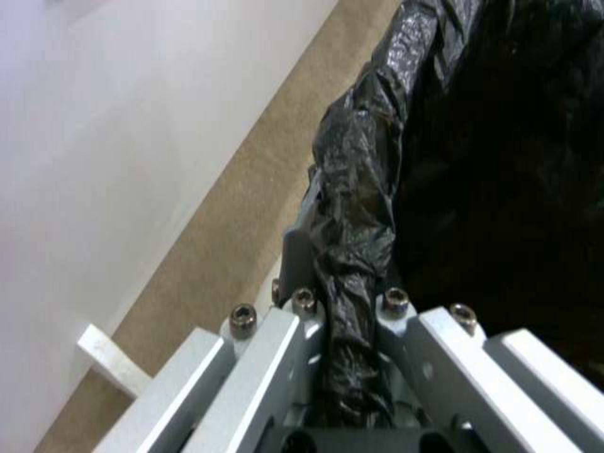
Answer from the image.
Q: Please give distance of the surface at (501, 117) from the surface at (582, 115). Round it. Reply in plain English.
A: approx 0.04 metres
Q: What distance separates the surface at (129, 321) from the surface at (227, 105)? Round it. Reply in plain English.
A: Looks like 0.32 metres.
Q: Estimate the camera's range to the surface at (129, 321). Round it. Reply in plain English.
A: Depth: 0.50 metres.
Q: please estimate depth for the surface at (582, 115)
Round it. Reply in plain English.
A: 0.16 metres, roughly.
